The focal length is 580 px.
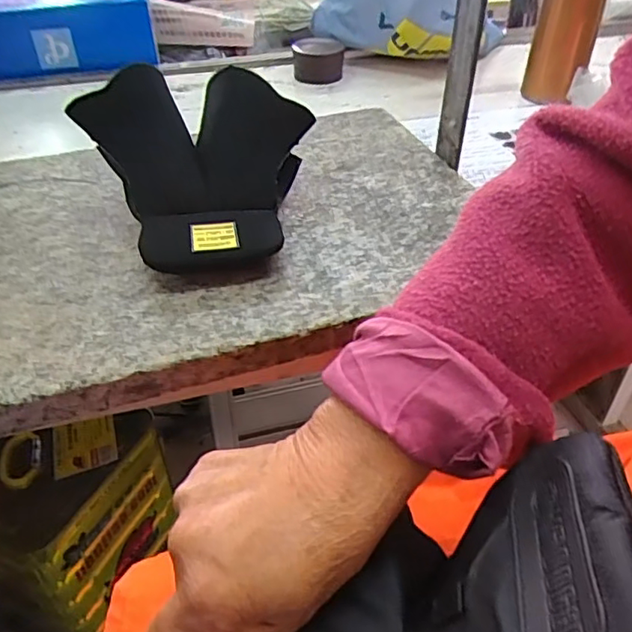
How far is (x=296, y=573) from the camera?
0.720 ft

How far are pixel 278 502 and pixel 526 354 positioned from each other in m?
0.12

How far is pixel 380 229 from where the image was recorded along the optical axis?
0.43 meters

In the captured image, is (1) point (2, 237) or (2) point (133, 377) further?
(1) point (2, 237)

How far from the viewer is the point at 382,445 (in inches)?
9.37

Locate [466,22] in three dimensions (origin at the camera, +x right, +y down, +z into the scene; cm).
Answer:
(11.2, -21.9, 43.6)

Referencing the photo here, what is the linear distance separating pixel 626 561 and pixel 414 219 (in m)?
0.31

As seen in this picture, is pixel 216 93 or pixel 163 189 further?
pixel 216 93

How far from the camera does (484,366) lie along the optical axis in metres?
0.23

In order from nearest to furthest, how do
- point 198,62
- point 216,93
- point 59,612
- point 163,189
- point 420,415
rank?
point 420,415 → point 163,189 → point 216,93 → point 59,612 → point 198,62

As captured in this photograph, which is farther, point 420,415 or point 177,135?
point 177,135

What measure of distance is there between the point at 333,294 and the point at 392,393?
14.4 cm

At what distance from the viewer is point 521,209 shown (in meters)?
0.26

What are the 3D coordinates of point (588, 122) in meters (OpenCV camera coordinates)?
(0.117, -0.083, 0.251)

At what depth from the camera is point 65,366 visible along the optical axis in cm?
32.7

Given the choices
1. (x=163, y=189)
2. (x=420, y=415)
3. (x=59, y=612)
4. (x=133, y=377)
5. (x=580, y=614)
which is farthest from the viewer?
(x=59, y=612)

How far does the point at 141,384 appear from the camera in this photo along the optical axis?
1.086 feet

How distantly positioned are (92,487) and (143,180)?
1.624 ft

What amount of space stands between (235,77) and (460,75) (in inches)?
7.01

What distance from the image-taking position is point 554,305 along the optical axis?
240 millimetres

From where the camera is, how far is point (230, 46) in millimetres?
904

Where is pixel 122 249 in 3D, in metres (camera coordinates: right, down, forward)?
(-0.137, -0.047, 0.413)

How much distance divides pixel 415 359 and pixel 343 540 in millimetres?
76
